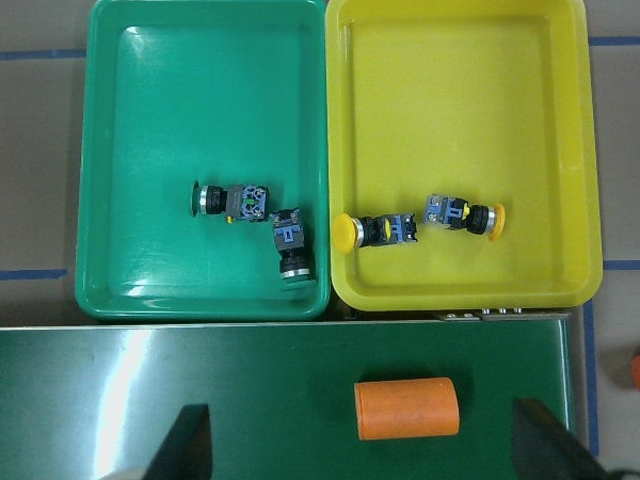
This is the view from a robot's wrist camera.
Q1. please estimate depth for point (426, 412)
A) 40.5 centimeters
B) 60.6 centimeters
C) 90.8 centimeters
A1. A

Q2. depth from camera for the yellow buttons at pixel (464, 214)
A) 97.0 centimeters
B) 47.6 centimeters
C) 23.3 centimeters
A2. B

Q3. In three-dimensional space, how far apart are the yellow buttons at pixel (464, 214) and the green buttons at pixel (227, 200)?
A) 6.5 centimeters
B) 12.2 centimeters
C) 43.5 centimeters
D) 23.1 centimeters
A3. D

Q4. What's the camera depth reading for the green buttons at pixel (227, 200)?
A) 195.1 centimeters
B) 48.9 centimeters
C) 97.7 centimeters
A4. B

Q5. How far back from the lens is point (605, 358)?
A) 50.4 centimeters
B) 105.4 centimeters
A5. A

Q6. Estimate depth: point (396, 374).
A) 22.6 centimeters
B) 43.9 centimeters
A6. B

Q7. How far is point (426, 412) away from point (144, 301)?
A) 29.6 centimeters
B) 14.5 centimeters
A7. A

